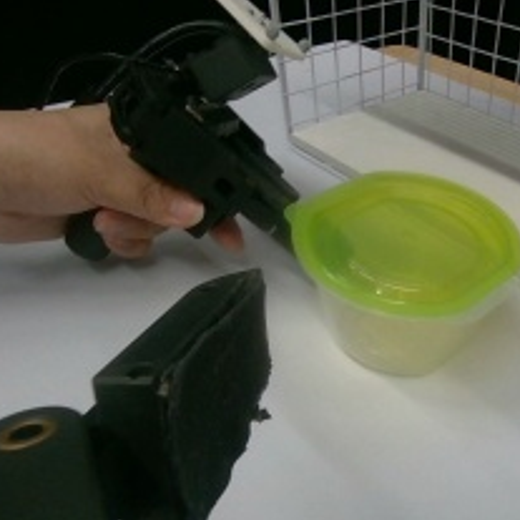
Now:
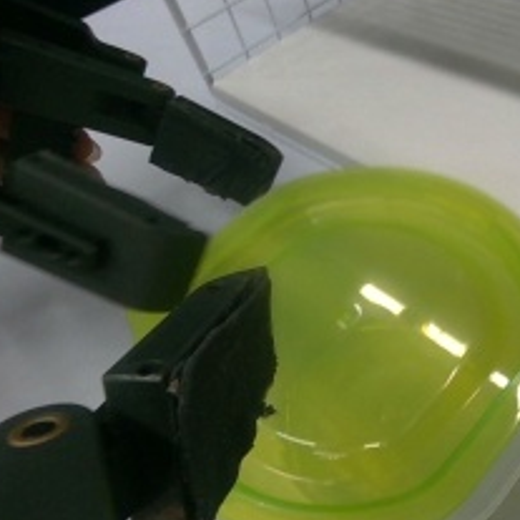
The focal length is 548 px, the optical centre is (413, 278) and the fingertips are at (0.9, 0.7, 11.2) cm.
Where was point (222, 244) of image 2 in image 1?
[313, 204]
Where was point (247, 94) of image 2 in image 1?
[313, 141]
